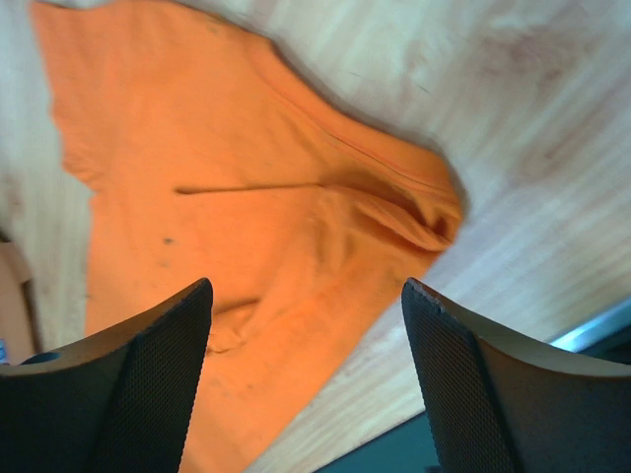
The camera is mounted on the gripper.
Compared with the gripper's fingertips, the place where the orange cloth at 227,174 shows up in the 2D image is higher.
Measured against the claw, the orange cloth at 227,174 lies left.
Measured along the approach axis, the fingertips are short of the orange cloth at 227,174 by 145 mm.
